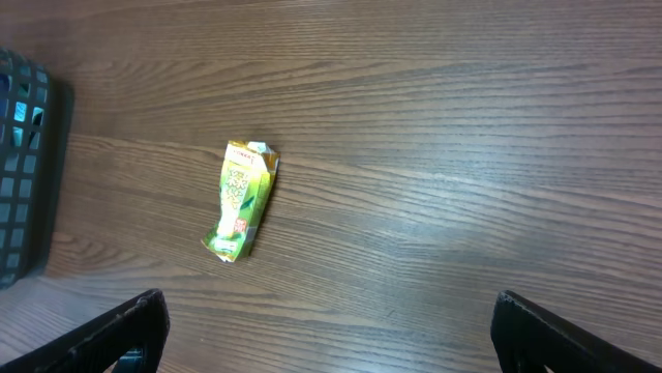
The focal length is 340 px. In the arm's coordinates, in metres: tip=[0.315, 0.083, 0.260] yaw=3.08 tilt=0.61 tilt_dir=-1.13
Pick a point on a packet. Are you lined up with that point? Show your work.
Packet: at (251, 160)
Where the gripper would land if lowered straight down: (411, 243)
Gap right in the picture: about -0.174 m
Gap up in the picture: about 0.091 m
Picture right, in the arm's axes = (cos(yaw), sin(yaw)) = (cos(3.08), sin(3.08)) = (-0.998, 0.062)
Picture up, in the arm's axes = (-sin(yaw), cos(yaw)) = (-0.062, -0.998)
Move = gap right * picture right + gap up * picture up = -0.174 * (-0.998, 0.062) + 0.091 * (-0.062, -0.998) = (0.168, -0.102) m
Goal = tip + move = (0.315, 0.083) + (0.168, -0.102) = (0.483, -0.019) m
Length of the move = sqrt(0.168^2 + (-0.102)^2) = 0.197 m
Lined up (within 0.02 m)? 0.197 >= 0.02, so no
